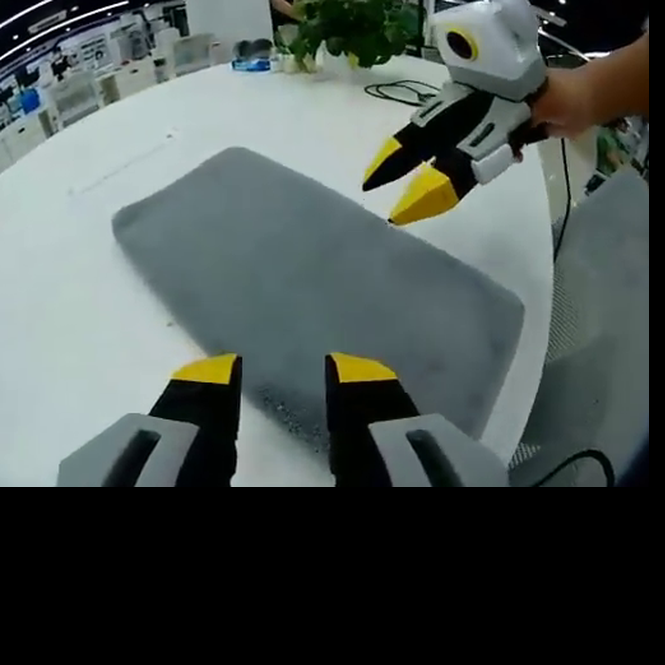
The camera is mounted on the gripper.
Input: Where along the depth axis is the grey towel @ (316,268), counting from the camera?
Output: approximately 0.223 m
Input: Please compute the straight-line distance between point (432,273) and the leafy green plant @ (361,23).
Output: approximately 0.645 m
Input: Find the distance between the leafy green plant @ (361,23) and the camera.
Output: approximately 0.513 m
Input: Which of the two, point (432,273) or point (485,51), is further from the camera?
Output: point (432,273)
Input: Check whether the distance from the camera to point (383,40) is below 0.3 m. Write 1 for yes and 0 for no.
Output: 0
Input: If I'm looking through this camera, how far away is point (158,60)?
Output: approximately 1.845 m
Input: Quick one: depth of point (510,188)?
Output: approximately 0.345 m
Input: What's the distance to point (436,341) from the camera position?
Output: approximately 0.182 m
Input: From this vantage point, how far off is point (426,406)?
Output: approximately 0.147 m
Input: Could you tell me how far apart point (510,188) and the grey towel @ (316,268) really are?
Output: approximately 0.342 m
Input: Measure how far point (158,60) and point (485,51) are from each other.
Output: approximately 2.964 m
